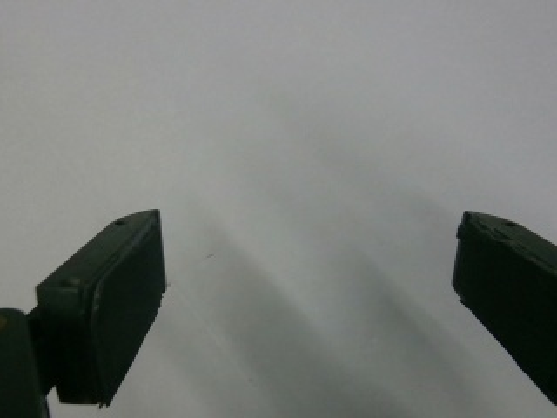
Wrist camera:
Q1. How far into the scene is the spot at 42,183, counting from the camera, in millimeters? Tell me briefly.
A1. 145 millimetres or so.

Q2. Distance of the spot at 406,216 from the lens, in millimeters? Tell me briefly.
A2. Close to 132 millimetres.

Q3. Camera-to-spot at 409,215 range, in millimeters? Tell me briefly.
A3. Somewhere near 132 millimetres.

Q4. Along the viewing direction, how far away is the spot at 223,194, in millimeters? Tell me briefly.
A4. 139 millimetres.

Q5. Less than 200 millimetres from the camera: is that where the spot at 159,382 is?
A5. Yes.

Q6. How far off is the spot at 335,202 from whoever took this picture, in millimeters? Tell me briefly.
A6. The depth is 136 millimetres.

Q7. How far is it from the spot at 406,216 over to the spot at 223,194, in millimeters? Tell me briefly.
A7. Best guess: 66 millimetres.

